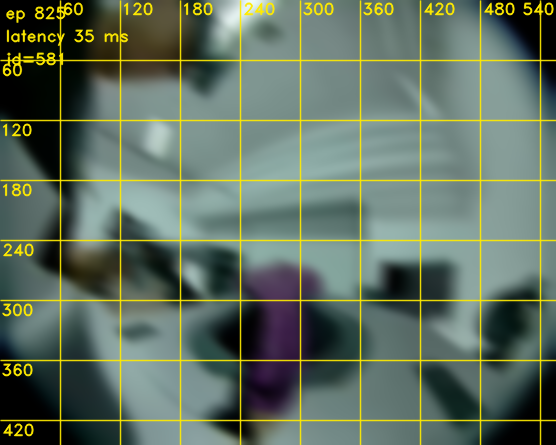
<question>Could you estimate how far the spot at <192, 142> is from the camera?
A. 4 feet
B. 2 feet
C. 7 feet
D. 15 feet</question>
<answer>C. 7 feet</answer>
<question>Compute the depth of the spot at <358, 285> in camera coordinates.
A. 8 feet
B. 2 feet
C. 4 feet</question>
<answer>C. 4 feet</answer>
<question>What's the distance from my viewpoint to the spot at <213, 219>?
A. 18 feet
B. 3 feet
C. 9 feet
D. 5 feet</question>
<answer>C. 9 feet</answer>
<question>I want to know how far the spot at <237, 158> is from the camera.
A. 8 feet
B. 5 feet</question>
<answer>A. 8 feet</answer>
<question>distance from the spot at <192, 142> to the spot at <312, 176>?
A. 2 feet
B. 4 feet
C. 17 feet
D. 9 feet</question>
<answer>D. 9 feet</answer>
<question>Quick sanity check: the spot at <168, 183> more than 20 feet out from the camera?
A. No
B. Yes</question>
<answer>A. No</answer>
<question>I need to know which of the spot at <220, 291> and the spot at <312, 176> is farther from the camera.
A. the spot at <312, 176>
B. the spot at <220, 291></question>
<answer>A. the spot at <312, 176></answer>
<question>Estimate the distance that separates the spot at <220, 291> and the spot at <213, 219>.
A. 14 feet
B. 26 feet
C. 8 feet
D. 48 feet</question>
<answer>C. 8 feet</answer>
